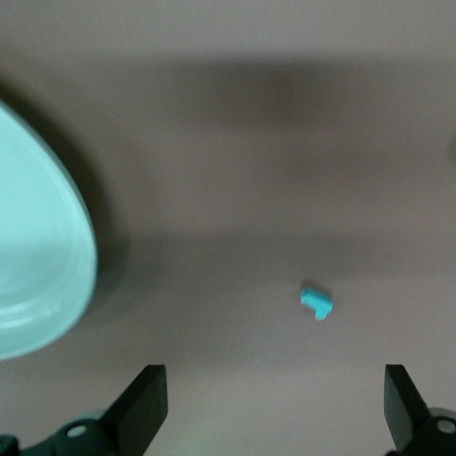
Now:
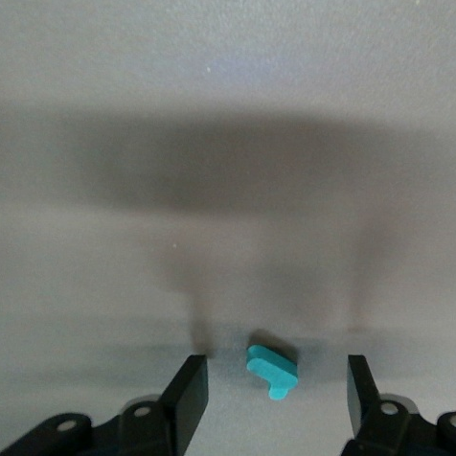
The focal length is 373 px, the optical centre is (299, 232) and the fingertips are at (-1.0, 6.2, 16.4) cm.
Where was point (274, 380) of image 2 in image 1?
[318, 308]
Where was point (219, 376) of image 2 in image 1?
[284, 307]
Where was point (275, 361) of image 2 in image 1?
[317, 296]
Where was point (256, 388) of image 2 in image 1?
[307, 313]
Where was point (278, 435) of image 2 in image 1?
[324, 341]
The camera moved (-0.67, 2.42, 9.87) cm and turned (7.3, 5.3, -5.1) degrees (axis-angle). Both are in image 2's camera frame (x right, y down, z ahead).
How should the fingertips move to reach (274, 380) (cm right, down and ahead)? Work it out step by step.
Match in image 1: (318, 308)
Lens distortion: small
Corrected for the turn = (318, 308) rotated by (-7.3, -5.3, 5.1) degrees = (274, 359)
Disparity in y = 359 - 380 = -21 px
Pixels from centre = 359 - 232 = 127 px
Depth = (focal length * move down - pixels from centre * move ahead) / disparity = (373 * 2.42 - 127 * 9.87) / (-21) = (902.66 - 1253.49) / (-21) = -350.83 / (-21) = 16.7 cm
Right of the camera = (x - centre x) * depth / focal length = (274 - 299) * 16.7 / 373 = -1.1 cm
Down from the camera = (y - centre y) * depth / focal length = (380 - 232) * 16.7 / 373 = 6.6 cm
From the fingertips = (right, down, depth) - fingertips = (-1.1, 6.6, 16.7) - (-1.0, 6.2, 16.4) = (-0.1, 0.4, 0.3) cm
Would closing now pinch that exact spot? yes
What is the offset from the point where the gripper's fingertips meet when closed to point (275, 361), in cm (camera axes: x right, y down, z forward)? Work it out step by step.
Match in image 1: (317, 296)
Lens distortion: small
Corrected for the turn = (317, 296) rotated by (-7.3, -5.3, 5.1) degrees = (274, 346)
Disparity in y = 346 - 361 = -15 px
Pixels from centre = 346 - 232 = 114 px
Depth = (focal length * move down - pixels from centre * move ahead) / disparity = (373 * 2.42 - 114 * 9.87) / (-15) = (902.66 - 1125.18) / (-15) = -222.52 / (-15) = 14.8 cm
Right of the camera = (x - centre x) * depth / focal length = (275 - 299) * 14.8 / 373 = -1.0 cm
Down from the camera = (y - centre y) * depth / focal length = (361 - 232) * 14.8 / 373 = 5.1 cm
From the fingertips = (right, down, depth) - fingertips = (-1.0, 5.1, 14.8) - (-1.0, 6.2, 16.4) = (0.0, -1.1, -1.6) cm
Would closing now pinch that exact spot? maybe
